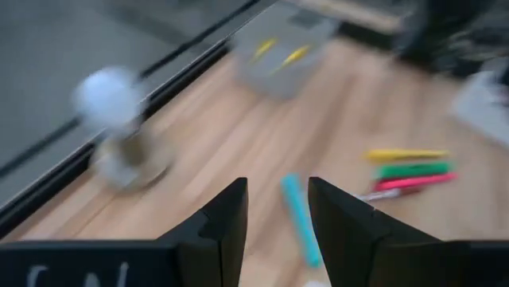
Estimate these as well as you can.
1. What's the along-axis gap between the gripper tips and the yellow highlighter located at (378, 155)? No need to be exact.
Something like 28 centimetres.
2. From the wrist camera view, how far is the green marker located at (414, 170) from the fingertips? No need to be exact.
35 centimetres, roughly.
3. With respect to the gripper, is the yellow highlighter located at (378, 155) located on the left or on the right?
Looks like right.
